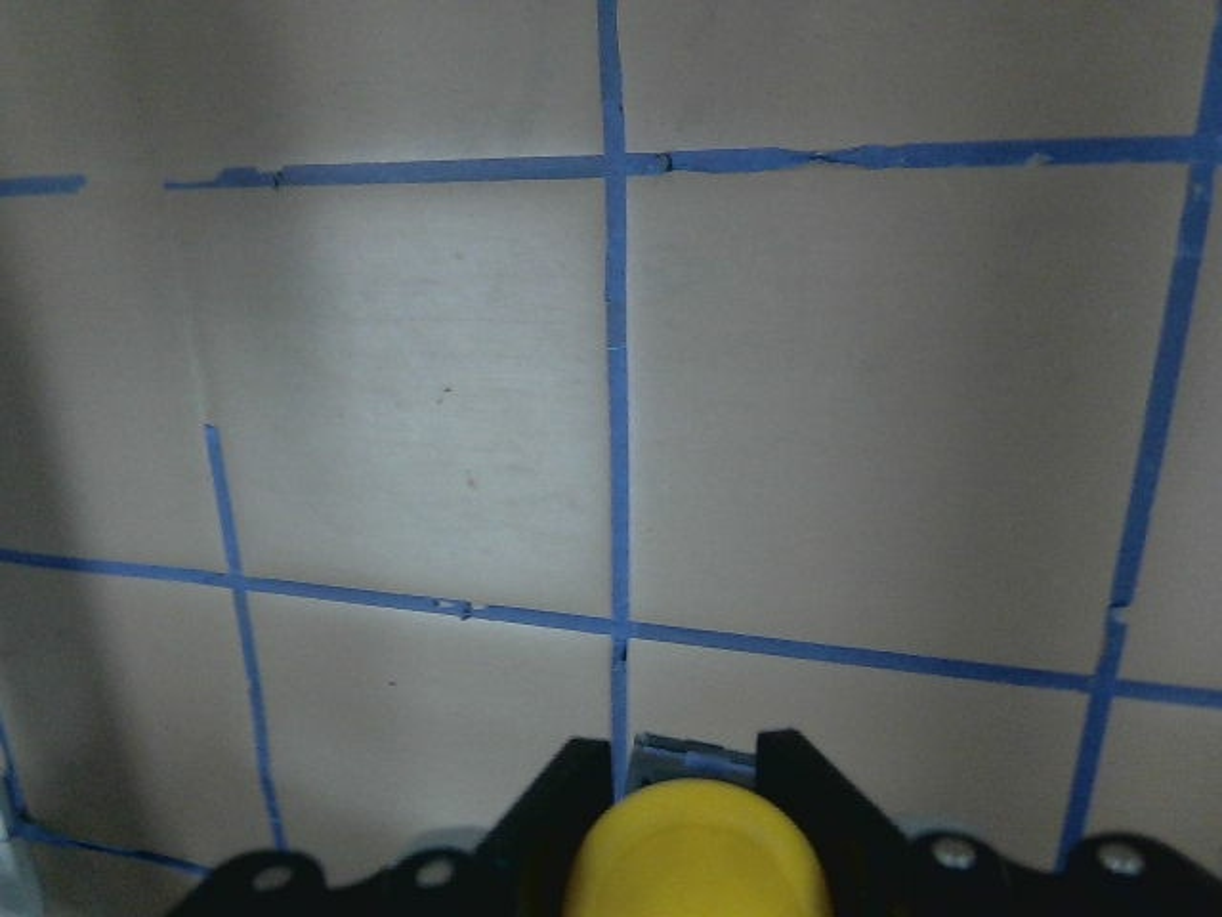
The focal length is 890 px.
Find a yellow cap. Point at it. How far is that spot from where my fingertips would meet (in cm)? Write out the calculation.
Where the fingertips would meet: pixel (680, 778), depth: about 16.0 cm
Yellow cap: pixel (690, 849), depth: about 11.5 cm
Ahead = object depth - fingertip depth = 11.5 - 16.0 = -4.5 cm
Right of the fingertips: about -0.2 cm
Down from the fingertips: about -0.7 cm
Distance = sqrt(ahead^2 + right^2 + down^2) = sqrt((-4.5)^2 + (-0.2)^2 + (-0.7)^2) = 4.6 cm
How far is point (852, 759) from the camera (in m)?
0.48
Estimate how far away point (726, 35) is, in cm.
37.7
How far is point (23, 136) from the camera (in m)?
0.49
